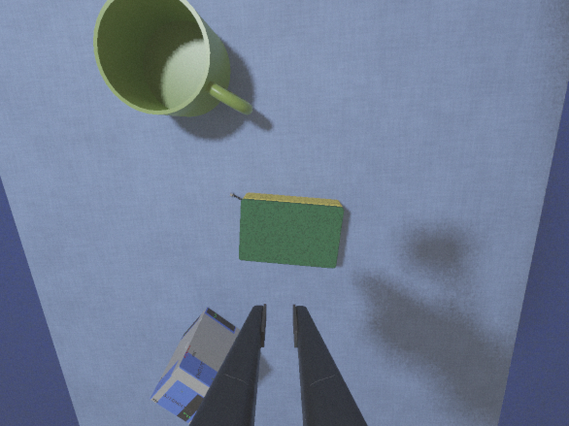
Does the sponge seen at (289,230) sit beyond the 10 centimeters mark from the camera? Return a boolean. True
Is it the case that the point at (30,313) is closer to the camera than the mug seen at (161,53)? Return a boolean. False
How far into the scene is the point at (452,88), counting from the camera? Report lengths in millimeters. Looks like 296 millimeters.
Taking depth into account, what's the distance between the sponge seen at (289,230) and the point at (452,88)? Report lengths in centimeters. 21 centimeters or so.
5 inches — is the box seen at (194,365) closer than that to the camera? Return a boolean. False
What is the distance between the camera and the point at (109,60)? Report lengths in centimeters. 24 centimeters from the camera.
